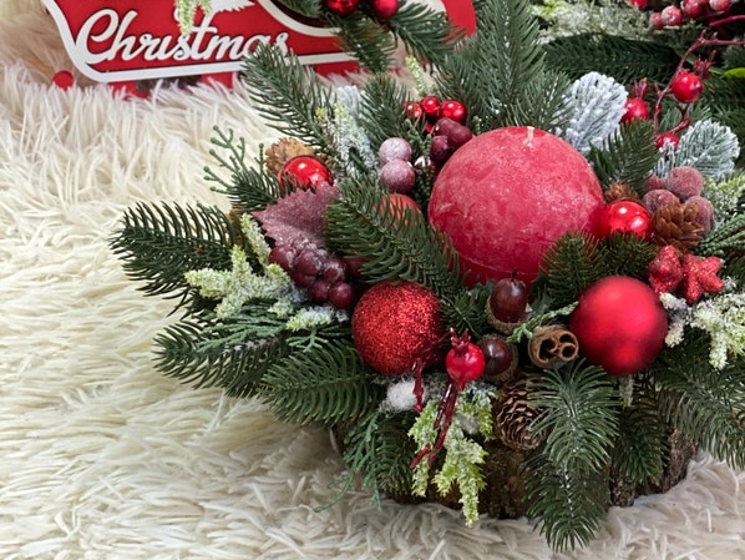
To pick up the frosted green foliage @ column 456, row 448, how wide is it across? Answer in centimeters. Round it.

3 cm

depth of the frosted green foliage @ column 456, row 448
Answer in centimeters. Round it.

94 cm

